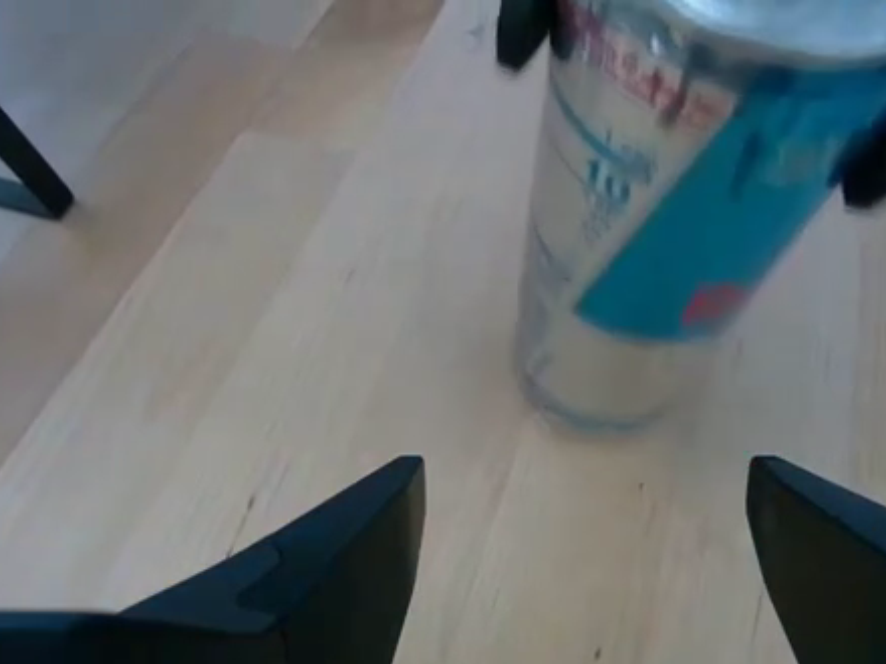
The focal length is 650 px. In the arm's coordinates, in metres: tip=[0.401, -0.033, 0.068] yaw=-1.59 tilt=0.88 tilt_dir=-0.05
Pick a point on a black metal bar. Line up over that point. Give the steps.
Black metal bar: pixel (45, 198)
Spot straight below the gripper: (552, 581)
Offset right in the image ≈ -0.170 m
Offset up in the image ≈ 0.121 m
Image right, in the arm's axes = (cos(yaw), sin(yaw)) = (cos(-1.59), sin(-1.59)) = (-0.019, -1.000)
Image up, in the arm's axes = (-sin(yaw), cos(yaw)) = (1.000, -0.019)
Move = offset right * image right + offset up * image up = -0.170 * (-0.019, -1.000) + 0.121 * (1.000, -0.019) = (0.124, 0.168) m
Target = tip + move = (0.401, -0.033) + (0.124, 0.168) = (0.525, 0.135) m
Length of the move = sqrt(0.124^2 + 0.168^2) = 0.209 m
Lined up to begin with (within 0.02 m)? 0.209 >= 0.02, so no
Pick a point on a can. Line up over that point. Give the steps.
Can: pixel (715, 99)
Spot straight below the gripper: (552, 581)
Offset right in the image ≈ 0.014 m
Offset up in the image ≈ 0.035 m
Image right, in the arm's axes = (cos(yaw), sin(yaw)) = (cos(-1.59), sin(-1.59)) = (-0.019, -1.000)
Image up, in the arm's axes = (-sin(yaw), cos(yaw)) = (1.000, -0.019)
Move = offset right * image right + offset up * image up = 0.014 * (-0.019, -1.000) + 0.035 * (1.000, -0.019) = (0.035, -0.015) m
Target = tip + move = (0.401, -0.033) + (0.035, -0.015) = (0.436, -0.048) m
Length of the move = sqrt(0.035^2 + (-0.015)^2) = 0.038 m
Lined up to begin with (within 0.02 m)? 0.038 >= 0.02, so no
